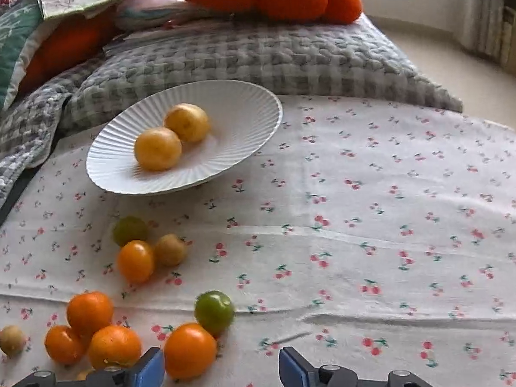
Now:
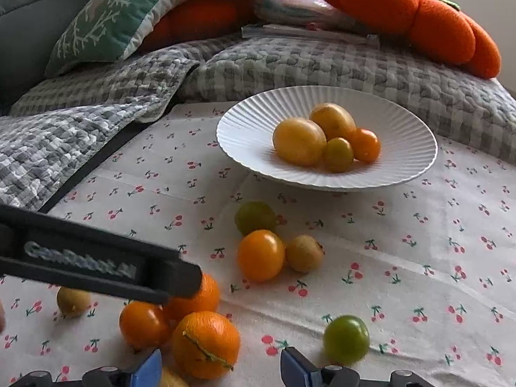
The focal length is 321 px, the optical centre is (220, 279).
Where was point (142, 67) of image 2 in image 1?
[22, 114]
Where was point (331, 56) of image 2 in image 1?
[184, 53]
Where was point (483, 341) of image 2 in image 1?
[355, 276]
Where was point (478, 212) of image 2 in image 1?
[341, 157]
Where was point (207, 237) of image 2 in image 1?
[98, 258]
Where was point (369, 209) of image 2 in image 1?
[228, 189]
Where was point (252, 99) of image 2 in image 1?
[115, 121]
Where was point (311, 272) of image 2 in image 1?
[182, 262]
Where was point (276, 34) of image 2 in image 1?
[136, 44]
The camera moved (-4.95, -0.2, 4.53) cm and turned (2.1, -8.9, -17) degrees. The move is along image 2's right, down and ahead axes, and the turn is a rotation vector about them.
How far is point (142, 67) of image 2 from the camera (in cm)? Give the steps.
In image 1: (22, 114)
Lens distortion: too large to triangulate
Depth by eye: about 41.2 cm
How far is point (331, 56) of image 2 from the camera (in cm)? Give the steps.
In image 1: (184, 53)
Lens distortion: too large to triangulate
Depth by eye: about 33.6 cm
